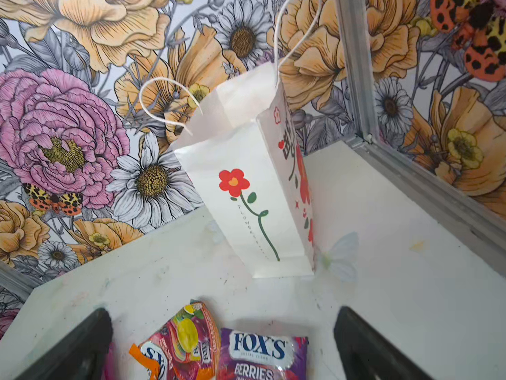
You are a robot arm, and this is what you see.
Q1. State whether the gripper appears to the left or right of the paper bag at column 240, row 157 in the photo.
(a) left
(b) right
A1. a

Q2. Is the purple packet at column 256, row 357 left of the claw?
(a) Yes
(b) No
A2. b

